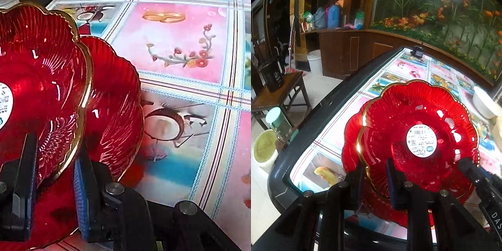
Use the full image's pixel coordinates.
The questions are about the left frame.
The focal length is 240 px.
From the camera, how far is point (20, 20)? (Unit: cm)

16.5 centimeters.

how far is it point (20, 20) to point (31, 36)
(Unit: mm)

17 millimeters.

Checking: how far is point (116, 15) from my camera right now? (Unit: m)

0.287 meters.

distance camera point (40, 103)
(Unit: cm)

15.0 centimeters.

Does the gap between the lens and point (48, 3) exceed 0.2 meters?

Yes.

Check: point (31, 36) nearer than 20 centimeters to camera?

Yes.

